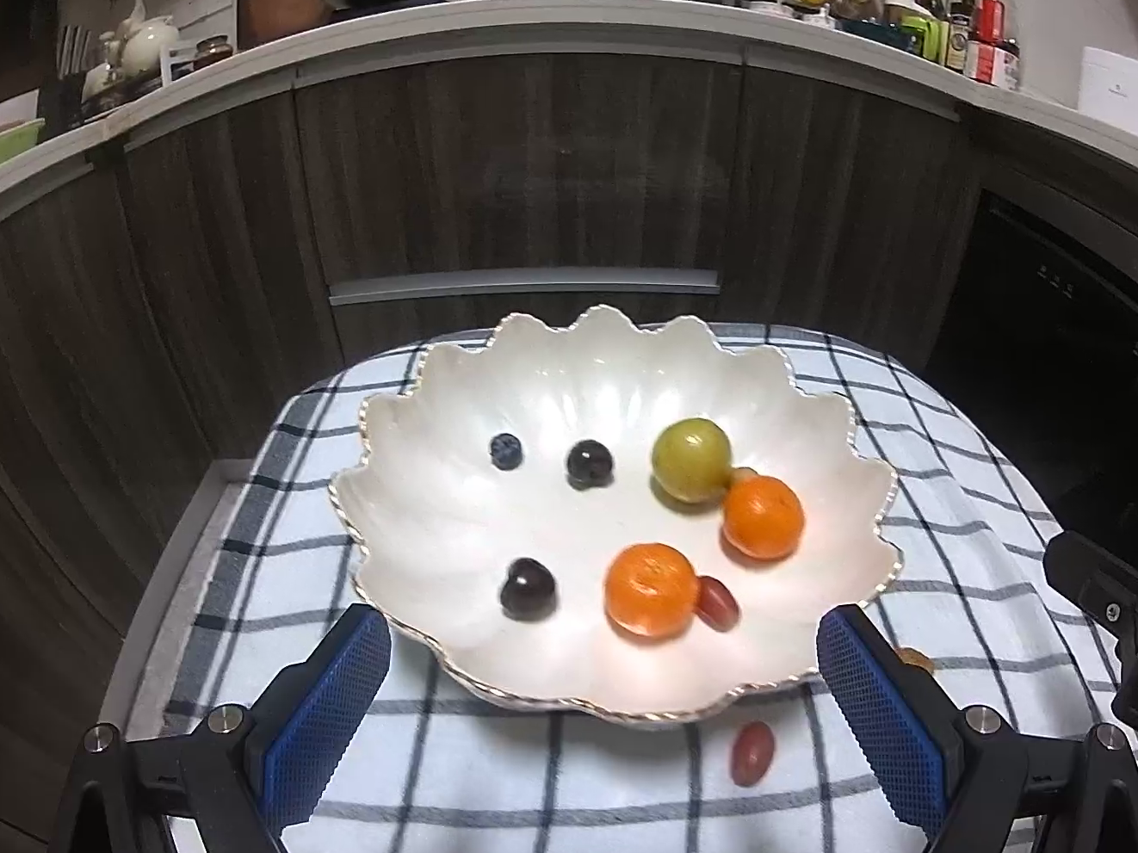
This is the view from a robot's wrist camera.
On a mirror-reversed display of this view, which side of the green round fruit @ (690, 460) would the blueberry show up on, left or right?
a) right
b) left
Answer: a
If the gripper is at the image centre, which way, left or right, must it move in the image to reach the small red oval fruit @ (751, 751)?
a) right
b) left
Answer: a
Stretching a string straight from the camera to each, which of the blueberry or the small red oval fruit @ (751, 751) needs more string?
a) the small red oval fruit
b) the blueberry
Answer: b
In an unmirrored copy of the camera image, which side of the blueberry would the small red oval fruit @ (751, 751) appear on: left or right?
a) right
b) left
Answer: a
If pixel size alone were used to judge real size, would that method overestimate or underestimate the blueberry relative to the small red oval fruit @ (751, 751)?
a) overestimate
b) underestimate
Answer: b
